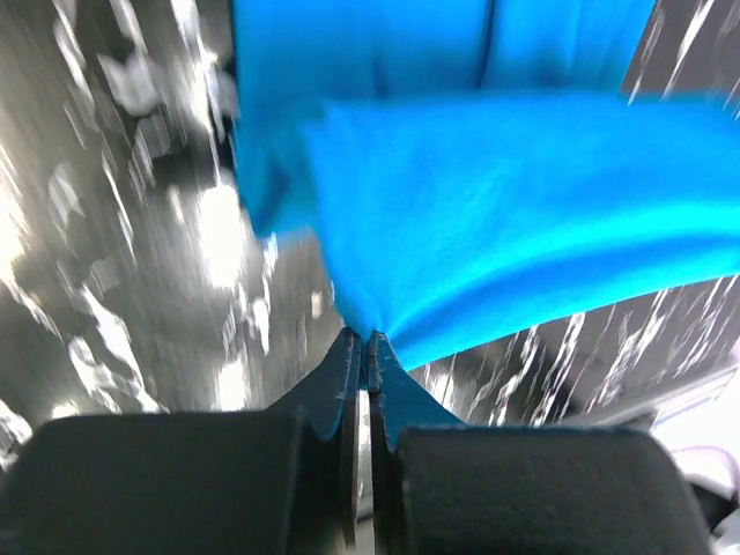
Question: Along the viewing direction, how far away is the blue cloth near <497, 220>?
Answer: About 0.195 m.

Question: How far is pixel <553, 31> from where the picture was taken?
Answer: About 0.222 m.

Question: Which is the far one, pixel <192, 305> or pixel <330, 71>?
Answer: Pixel <192, 305>.

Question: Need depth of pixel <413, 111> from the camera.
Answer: About 0.182 m.

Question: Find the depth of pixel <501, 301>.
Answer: About 0.192 m.

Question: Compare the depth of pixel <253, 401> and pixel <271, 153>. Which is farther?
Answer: Pixel <253, 401>.

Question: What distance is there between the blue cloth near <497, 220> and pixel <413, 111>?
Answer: About 0.058 m.

